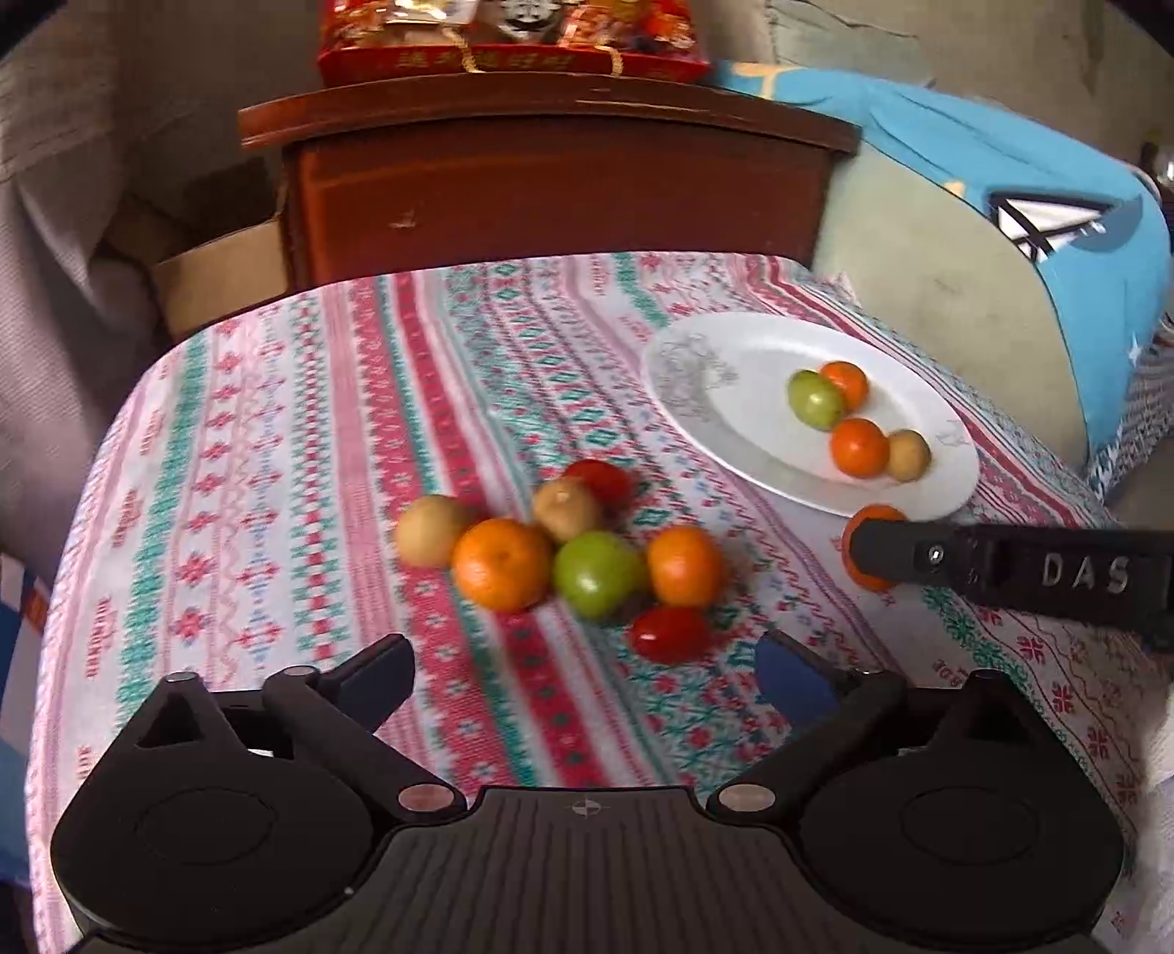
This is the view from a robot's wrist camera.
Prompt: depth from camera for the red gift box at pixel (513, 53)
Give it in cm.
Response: About 39.4 centimetres from the camera.

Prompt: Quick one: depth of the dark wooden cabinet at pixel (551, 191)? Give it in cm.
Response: About 33.2 centimetres from the camera.

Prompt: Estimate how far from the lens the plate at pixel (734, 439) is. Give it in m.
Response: Roughly 0.253 metres.

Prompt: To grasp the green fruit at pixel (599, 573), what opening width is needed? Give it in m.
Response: Just about 0.030 metres.

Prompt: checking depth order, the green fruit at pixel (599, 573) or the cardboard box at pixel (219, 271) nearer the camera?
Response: The green fruit is nearer the lens.

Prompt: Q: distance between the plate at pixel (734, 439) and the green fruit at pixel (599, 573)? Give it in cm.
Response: Around 11.4 centimetres.

